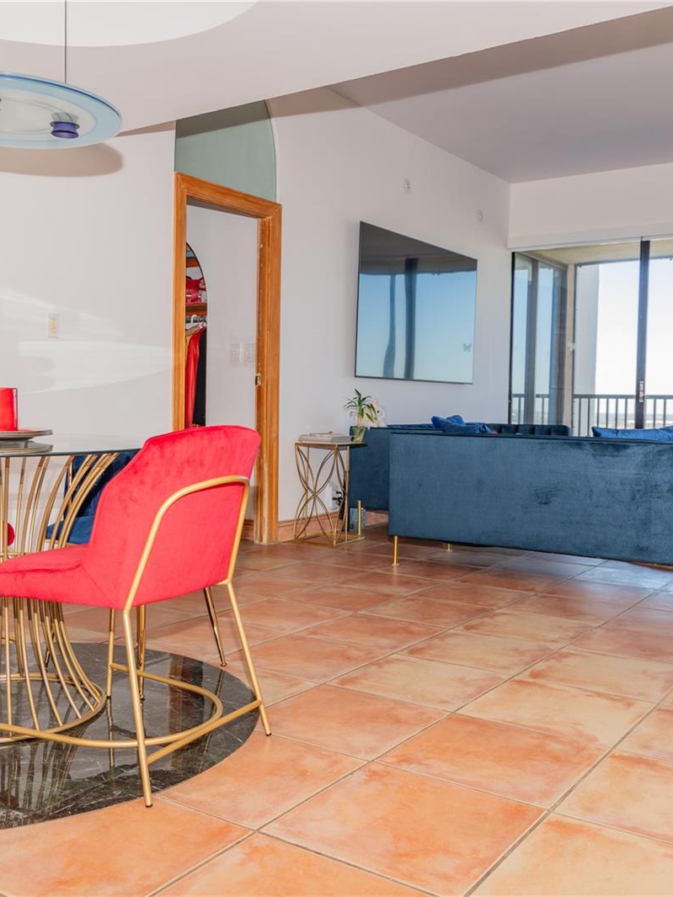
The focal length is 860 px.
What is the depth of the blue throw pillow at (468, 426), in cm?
530.9
